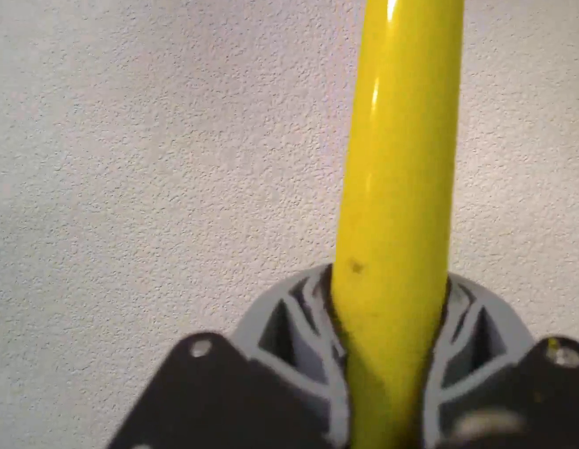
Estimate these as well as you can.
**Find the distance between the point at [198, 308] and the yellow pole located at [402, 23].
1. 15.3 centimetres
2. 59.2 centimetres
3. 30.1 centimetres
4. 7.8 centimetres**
3. 30.1 centimetres

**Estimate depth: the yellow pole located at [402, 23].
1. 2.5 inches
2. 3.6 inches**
2. 3.6 inches

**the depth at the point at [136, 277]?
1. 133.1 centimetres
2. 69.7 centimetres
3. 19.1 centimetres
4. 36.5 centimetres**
4. 36.5 centimetres

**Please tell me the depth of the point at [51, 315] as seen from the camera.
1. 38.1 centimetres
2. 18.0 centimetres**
1. 38.1 centimetres

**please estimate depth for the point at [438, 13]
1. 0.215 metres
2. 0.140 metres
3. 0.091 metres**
3. 0.091 metres

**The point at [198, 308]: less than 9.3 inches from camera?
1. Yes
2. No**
2. No

